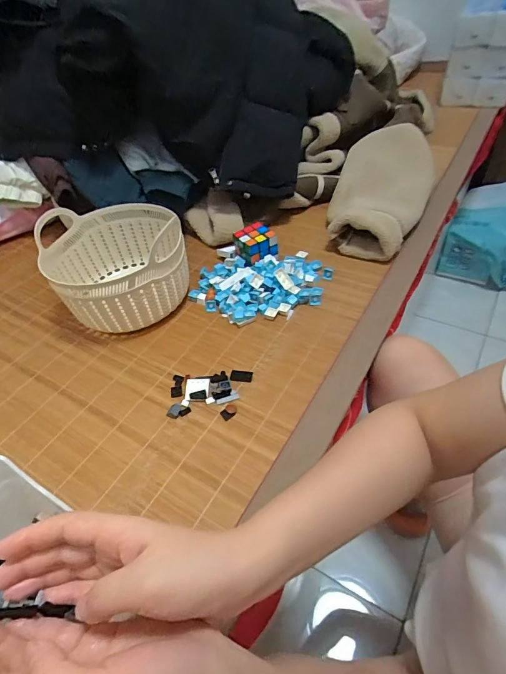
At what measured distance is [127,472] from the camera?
1.577ft

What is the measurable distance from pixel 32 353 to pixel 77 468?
248 mm

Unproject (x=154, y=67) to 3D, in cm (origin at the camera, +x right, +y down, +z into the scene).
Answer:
(-16.6, -45.5, 66.2)

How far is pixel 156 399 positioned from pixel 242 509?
0.659 feet

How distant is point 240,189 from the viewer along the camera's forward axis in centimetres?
78.0

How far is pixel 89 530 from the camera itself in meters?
0.242

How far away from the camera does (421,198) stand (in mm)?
797

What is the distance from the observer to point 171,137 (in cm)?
71.7

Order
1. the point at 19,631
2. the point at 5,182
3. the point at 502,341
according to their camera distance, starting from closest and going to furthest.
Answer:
the point at 19,631
the point at 5,182
the point at 502,341

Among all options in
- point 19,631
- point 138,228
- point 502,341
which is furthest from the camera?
point 502,341

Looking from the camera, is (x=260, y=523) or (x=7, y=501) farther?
(x=7, y=501)

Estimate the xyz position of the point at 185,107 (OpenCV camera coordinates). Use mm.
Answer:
(-125, -427, 727)

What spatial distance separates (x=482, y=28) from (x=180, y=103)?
945 millimetres

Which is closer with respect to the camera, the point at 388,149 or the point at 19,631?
the point at 19,631

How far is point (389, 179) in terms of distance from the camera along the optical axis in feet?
2.708

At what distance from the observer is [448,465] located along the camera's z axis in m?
0.347

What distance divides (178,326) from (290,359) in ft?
0.656

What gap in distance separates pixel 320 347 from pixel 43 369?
43.3 centimetres

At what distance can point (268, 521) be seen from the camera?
265 millimetres

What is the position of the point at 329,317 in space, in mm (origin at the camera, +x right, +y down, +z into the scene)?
(125, -32, 639)

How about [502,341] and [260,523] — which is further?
[502,341]

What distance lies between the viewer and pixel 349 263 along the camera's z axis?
729mm

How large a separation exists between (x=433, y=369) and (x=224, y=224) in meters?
0.476
